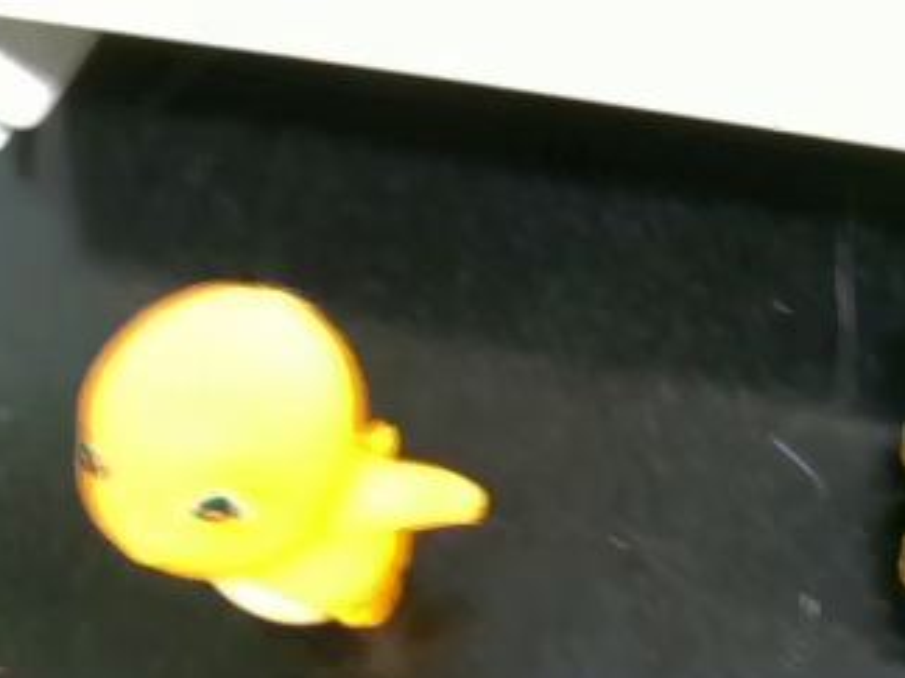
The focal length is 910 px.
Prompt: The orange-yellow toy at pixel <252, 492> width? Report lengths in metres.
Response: 0.064 metres

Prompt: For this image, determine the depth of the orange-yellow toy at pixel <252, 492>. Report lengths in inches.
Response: 7.6 inches

